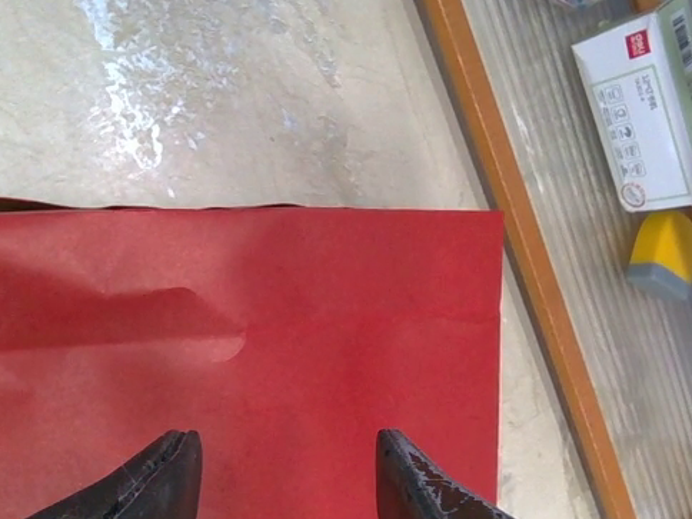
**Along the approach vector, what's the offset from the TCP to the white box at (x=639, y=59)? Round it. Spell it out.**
ten inches

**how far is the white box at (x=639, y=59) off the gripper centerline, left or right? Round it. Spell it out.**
seven inches to the right

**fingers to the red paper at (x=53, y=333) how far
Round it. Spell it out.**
three inches

